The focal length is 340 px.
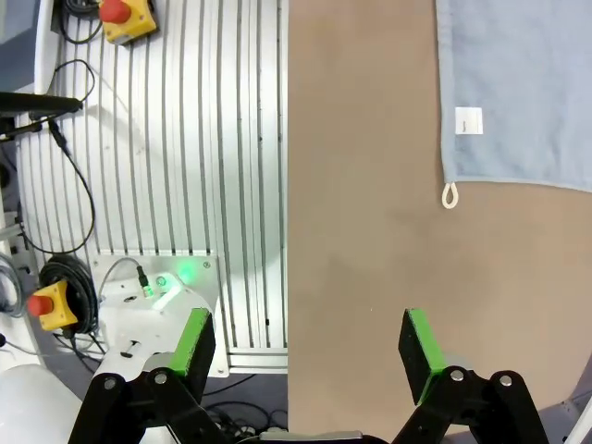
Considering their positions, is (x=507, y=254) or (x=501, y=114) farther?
(x=507, y=254)

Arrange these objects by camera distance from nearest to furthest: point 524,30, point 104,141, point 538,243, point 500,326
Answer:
point 524,30 → point 538,243 → point 500,326 → point 104,141

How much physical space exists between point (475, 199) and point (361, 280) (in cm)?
17.2

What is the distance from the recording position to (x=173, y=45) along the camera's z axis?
44.2 centimetres

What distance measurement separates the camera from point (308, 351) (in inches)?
16.34

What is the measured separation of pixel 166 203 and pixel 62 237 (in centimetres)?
23.9

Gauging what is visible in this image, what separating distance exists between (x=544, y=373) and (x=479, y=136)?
443 mm

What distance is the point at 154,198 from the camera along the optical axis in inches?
19.78

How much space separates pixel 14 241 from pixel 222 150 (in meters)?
0.483

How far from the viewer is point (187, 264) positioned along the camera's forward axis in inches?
20.44

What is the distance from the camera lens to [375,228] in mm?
373

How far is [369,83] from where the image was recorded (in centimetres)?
33.2

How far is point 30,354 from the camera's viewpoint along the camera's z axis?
534 mm

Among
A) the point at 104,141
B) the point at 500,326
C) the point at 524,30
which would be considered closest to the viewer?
the point at 524,30

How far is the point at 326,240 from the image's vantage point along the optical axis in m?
0.377

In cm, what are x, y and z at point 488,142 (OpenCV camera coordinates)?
(22.8, -10.3, 34.6)

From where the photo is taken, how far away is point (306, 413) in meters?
0.446

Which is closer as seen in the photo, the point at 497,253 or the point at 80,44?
the point at 497,253

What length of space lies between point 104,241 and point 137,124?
21.3 centimetres

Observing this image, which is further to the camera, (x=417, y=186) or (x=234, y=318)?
(x=234, y=318)

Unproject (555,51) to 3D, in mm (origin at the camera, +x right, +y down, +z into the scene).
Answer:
(351, -243, 309)

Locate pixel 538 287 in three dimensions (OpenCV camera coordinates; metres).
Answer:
(0.353, 0.084, 0.396)

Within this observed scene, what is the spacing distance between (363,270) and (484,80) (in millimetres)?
273
